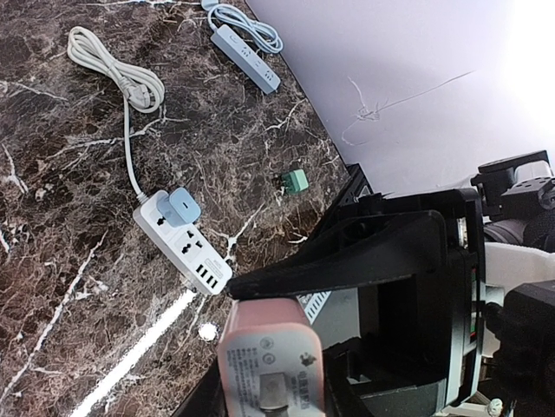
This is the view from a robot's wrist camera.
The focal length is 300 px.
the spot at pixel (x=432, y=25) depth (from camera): 50.3 centimeters
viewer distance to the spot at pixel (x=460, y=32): 47.8 centimeters
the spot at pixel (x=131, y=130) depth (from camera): 38.0 centimeters
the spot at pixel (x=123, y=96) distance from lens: 37.5 centimeters
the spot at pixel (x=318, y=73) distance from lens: 71.6 centimeters
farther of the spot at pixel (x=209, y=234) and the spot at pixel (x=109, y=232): The spot at pixel (x=209, y=234)
